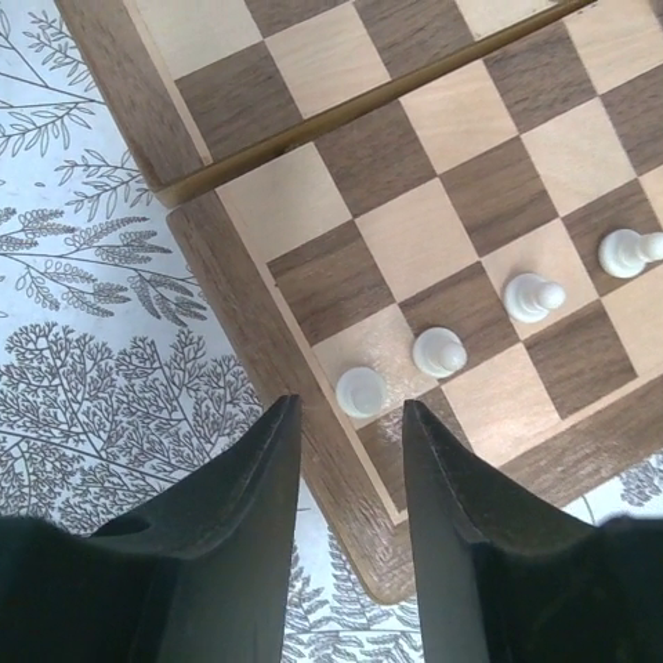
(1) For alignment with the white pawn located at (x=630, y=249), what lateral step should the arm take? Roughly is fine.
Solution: right by 9 centimeters
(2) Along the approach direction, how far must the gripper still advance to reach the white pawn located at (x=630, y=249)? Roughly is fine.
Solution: 6 centimeters
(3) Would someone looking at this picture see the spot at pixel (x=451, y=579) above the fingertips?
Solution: no
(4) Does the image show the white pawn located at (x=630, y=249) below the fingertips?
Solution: no
